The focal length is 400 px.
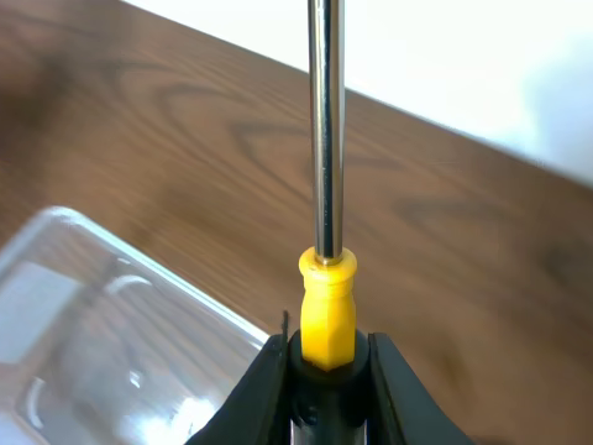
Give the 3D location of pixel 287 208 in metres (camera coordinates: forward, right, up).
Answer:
(0.399, -0.008, 0.014)

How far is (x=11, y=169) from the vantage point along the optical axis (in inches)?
18.49

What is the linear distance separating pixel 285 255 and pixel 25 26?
1.637ft

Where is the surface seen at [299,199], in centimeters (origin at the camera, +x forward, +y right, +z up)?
(40.0, 0.4, 2.3)

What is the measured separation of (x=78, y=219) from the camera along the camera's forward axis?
431mm

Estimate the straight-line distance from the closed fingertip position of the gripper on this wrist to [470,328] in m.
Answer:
0.279

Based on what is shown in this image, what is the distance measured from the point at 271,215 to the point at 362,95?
169 mm

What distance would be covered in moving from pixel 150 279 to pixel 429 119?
326mm

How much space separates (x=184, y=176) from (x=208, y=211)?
0.171 feet

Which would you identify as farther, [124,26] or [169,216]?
[124,26]

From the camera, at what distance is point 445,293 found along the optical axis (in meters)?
0.344

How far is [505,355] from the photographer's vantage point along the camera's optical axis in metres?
0.317

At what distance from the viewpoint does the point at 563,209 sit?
355 millimetres

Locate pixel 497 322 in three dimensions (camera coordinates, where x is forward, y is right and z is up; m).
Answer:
(0.328, 0.170, -0.084)

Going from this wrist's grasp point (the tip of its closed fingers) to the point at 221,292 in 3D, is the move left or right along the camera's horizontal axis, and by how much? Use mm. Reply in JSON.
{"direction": "left", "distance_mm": 74}

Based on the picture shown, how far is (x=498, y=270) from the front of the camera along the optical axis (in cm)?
34.4

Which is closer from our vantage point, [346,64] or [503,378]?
[503,378]

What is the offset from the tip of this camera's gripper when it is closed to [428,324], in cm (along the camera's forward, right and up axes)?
(24.2, 10.7, -5.3)

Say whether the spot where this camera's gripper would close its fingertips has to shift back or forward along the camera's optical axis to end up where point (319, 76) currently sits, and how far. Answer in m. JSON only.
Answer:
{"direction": "back", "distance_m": 0.031}

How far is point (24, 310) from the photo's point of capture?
0.358 m

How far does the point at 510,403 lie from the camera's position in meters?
0.304

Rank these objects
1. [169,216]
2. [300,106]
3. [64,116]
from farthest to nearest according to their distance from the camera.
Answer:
[64,116] → [300,106] → [169,216]

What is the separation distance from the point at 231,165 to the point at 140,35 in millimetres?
244

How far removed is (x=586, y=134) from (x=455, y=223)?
137 millimetres

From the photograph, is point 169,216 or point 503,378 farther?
point 169,216

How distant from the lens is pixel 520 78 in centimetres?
33.2

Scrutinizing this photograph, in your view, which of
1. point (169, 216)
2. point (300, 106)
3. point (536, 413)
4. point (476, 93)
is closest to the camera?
point (536, 413)
